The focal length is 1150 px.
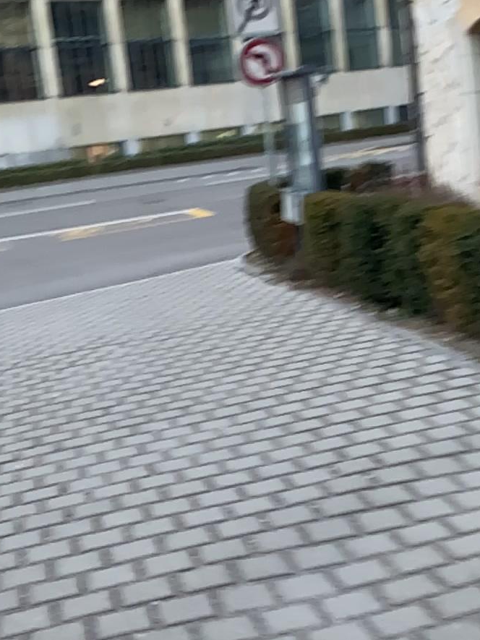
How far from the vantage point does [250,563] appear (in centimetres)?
396

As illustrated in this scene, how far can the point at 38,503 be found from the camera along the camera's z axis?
4.88 meters

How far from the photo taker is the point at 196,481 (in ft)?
15.9

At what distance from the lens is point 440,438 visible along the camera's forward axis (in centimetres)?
497

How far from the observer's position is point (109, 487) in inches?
195

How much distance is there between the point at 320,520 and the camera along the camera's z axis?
4.25m
